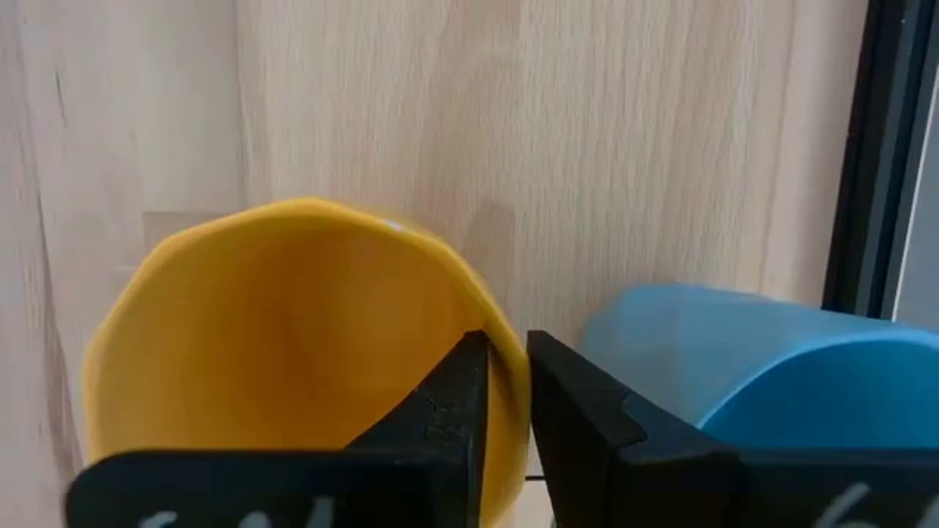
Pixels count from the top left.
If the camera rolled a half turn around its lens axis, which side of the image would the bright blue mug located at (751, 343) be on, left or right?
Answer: left
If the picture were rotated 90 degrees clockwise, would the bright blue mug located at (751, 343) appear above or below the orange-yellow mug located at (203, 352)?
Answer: below
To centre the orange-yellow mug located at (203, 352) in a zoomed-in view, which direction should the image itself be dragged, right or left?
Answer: right
